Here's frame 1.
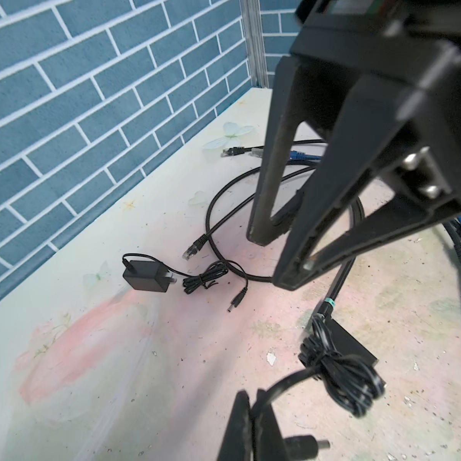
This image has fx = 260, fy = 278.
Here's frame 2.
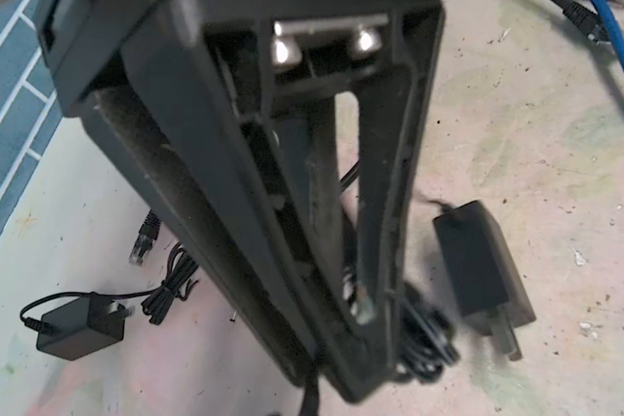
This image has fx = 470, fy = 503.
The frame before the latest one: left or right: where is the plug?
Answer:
left
